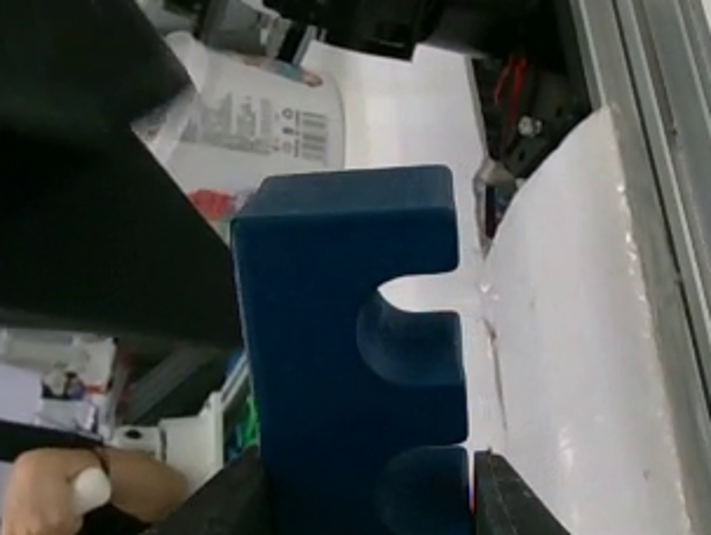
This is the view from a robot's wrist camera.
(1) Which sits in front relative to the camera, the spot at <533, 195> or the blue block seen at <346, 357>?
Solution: The blue block seen at <346, 357>
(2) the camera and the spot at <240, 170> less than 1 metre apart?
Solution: Yes
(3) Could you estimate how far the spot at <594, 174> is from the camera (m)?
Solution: About 0.452 metres
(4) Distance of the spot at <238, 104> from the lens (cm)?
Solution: About 82.3 centimetres
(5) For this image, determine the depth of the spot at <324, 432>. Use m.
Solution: About 0.126 metres
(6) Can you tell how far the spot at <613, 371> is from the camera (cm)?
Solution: About 41.6 centimetres
